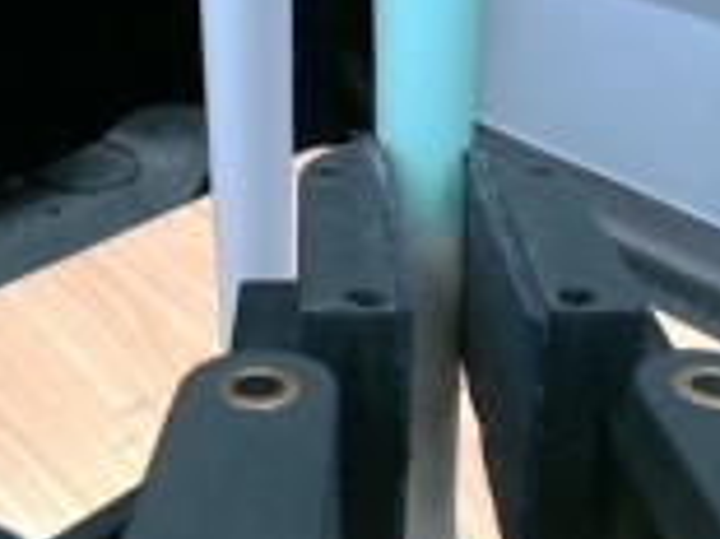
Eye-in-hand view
Q1. How far back from the lens is the spot at pixel column 689, row 178?
A1. approx. 1.67 metres

Q2. How far back from the lens is the spot at pixel column 582, row 374?
A2. approx. 0.08 metres

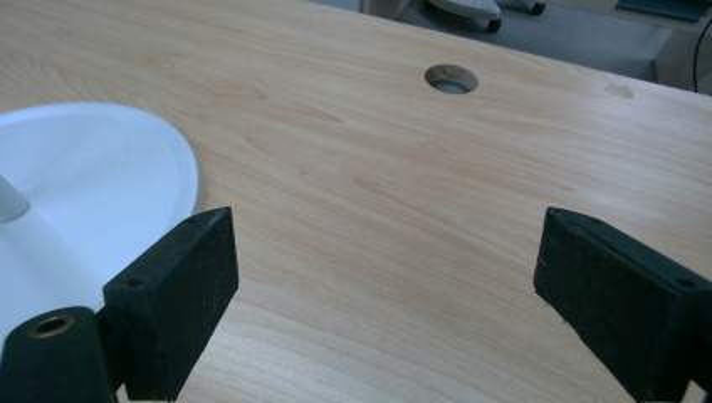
Q3. How far back from the lens is the spot at pixel column 444, row 198?
A3. approx. 0.24 metres

Q4. How far back from the lens is the spot at pixel column 289, row 163?
A4. approx. 0.26 metres

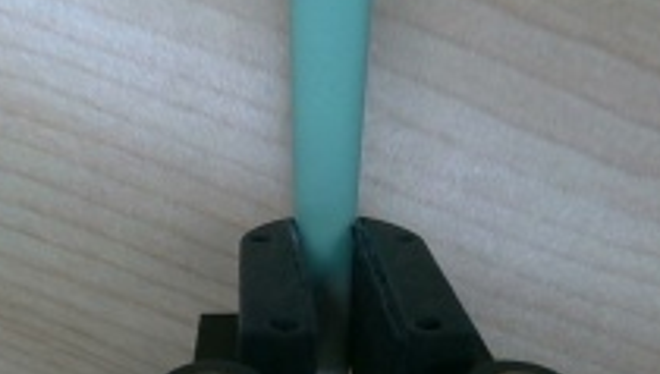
Q5. How far back from the lens is the spot at pixel column 215, row 99?
A5. approx. 0.13 metres

Q6. How far back from the lens is the spot at pixel column 611, row 117?
A6. approx. 0.13 metres

